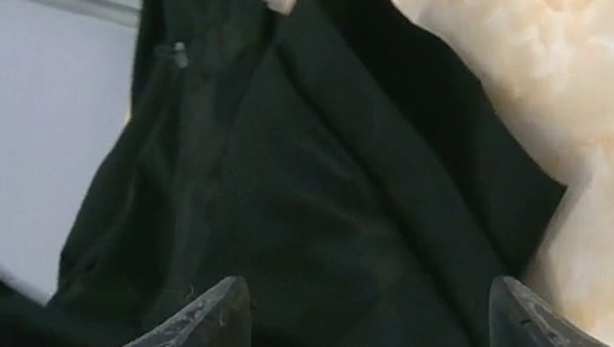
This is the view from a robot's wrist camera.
[INFO] the jacket near <320, 178> range from camera: 10 inches
[INFO] more distant of the spot at <109, 145> / the spot at <257, 190>: the spot at <109, 145>
[INFO] z offset the spot at <245, 189> from the spot at <603, 199>: 3 inches
